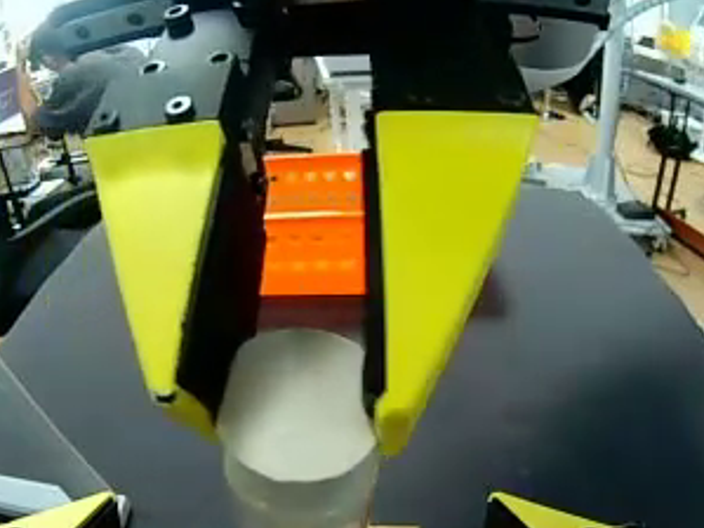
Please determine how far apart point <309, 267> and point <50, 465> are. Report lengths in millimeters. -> about 274 millimeters
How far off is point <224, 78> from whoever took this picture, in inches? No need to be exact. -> about 4 inches
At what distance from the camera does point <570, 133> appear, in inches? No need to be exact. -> about 146 inches
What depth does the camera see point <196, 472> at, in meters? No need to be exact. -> about 0.29 meters
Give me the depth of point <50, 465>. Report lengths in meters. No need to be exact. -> about 0.21 meters
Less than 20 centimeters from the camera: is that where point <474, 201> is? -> yes
